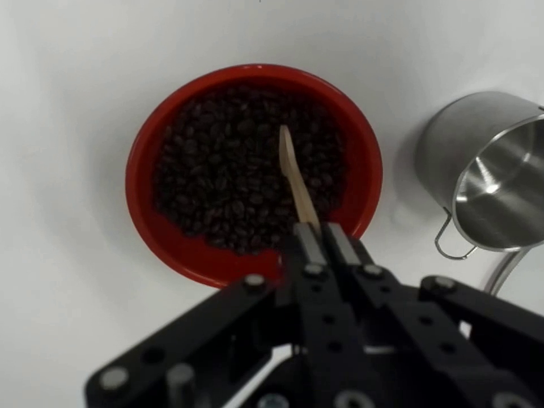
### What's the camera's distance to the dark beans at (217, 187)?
Roughly 306 mm from the viewpoint.

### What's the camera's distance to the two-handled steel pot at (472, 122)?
Roughly 271 mm from the viewpoint.

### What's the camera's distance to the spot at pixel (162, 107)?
Roughly 242 mm from the viewpoint.

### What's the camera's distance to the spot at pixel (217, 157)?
Roughly 298 mm from the viewpoint.

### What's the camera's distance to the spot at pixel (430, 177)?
Roughly 302 mm from the viewpoint.

